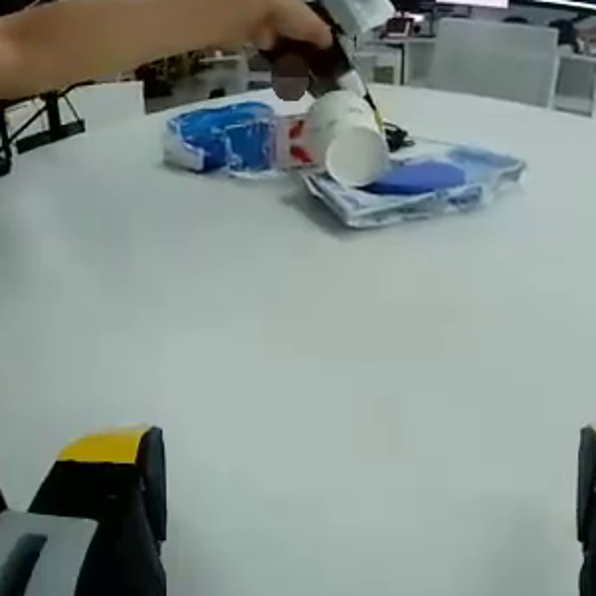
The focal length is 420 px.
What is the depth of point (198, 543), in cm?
10.8
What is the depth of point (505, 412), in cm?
16.2
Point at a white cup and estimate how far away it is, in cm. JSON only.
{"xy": [345, 135], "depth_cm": 32.7}
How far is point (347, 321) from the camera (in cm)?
21.8
